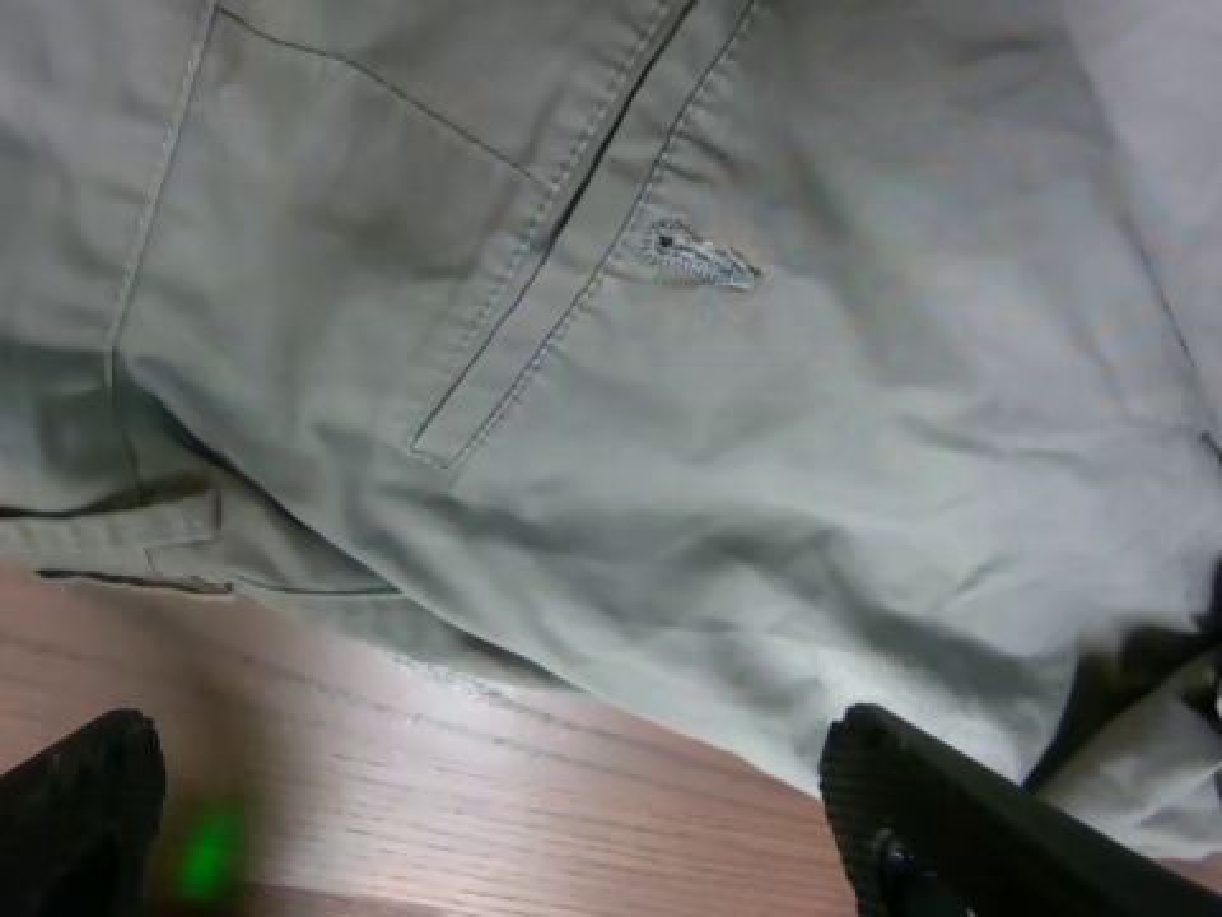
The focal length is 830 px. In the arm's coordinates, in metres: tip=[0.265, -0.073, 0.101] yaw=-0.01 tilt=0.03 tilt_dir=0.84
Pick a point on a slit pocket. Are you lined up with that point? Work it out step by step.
Slit pocket: pixel (540, 281)
Going straight down, the gripper lands at: (483, 406)
Offset right in the picture ≈ 0.013 m
Offset up in the picture ≈ 0.030 m
Picture right, in the arm's axes = (cos(yaw), sin(yaw)) = (cos(-0.01), sin(-0.01)) = (1.000, -0.010)
Picture up, in the arm's axes = (-sin(yaw), cos(yaw)) = (0.010, 1.000)
Move = offset right * picture right + offset up * picture up = 0.013 * (1.000, -0.010) + 0.030 * (0.010, 1.000) = (0.013, 0.030) m
New position = tip + move = (0.265, -0.073) + (0.013, 0.030) = (0.278, -0.043) m
Distance to move = sqrt(0.013^2 + 0.030^2) = 0.033 m
Lined up (within 0.02 m)? 0.033 >= 0.02, so no
